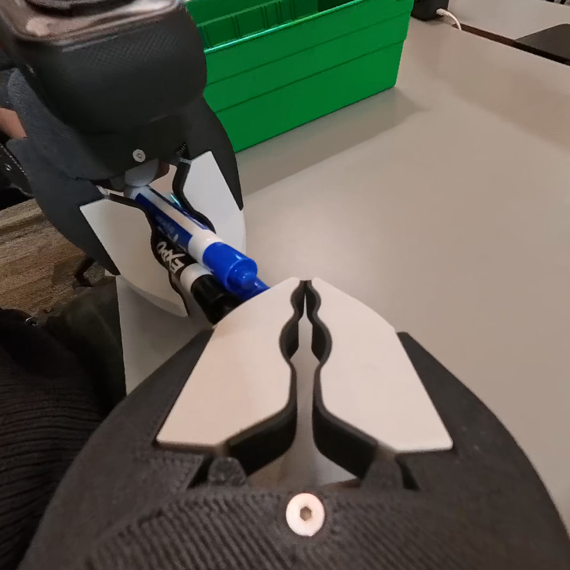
**Question:** Give an estimate of the distance between the spot at (62, 372) and the marker caps at pixel (243, 275). In metres, please. Digits only.
**Answer:** 0.19

**Question:** Determine whether the spot at (336, 44) is positioned farther from the camera than the marker caps at pixel (243, 275). Return a boolean.
**Answer:** True

**Question:** How far off is the spot at (128, 5) from whoever took this picture? In metres, please. Digits only.
**Answer:** 0.08

